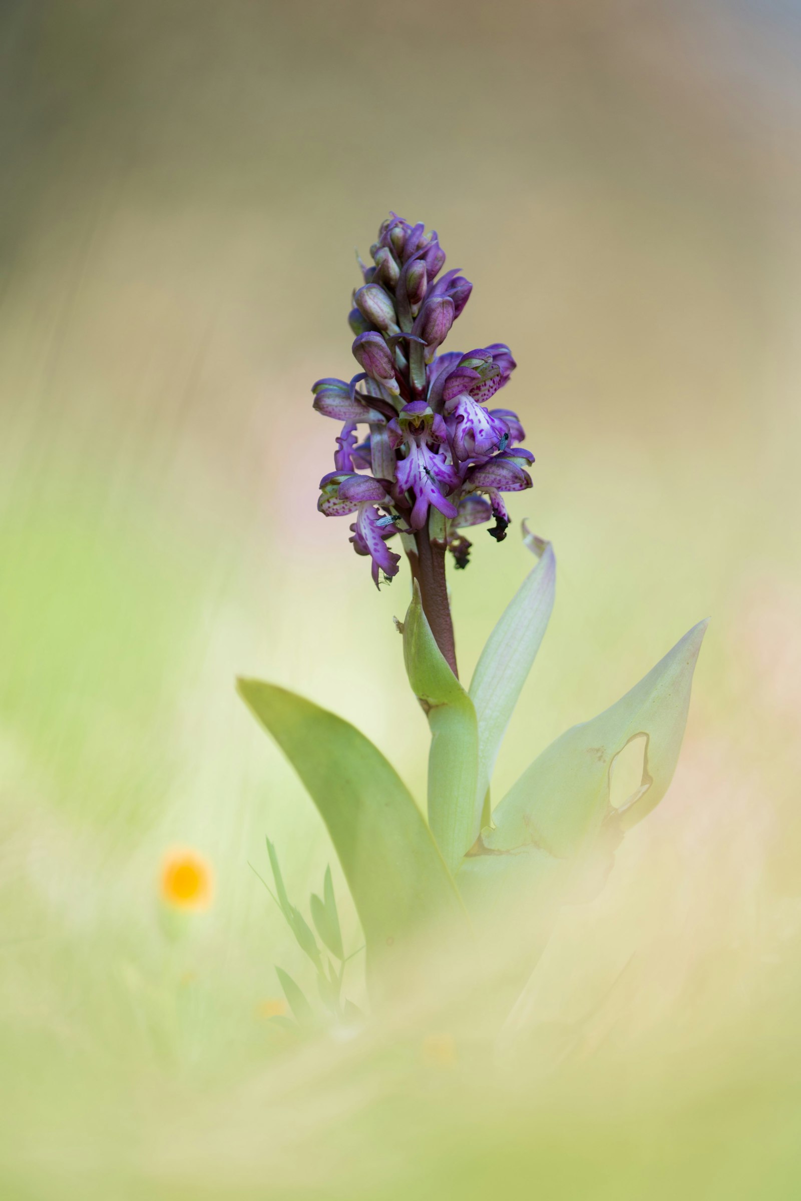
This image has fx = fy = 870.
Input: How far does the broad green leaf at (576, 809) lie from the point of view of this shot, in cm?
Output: 25.7
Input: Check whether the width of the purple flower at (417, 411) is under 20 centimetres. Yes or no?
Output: yes
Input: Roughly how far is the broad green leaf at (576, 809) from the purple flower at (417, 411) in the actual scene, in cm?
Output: 13.3
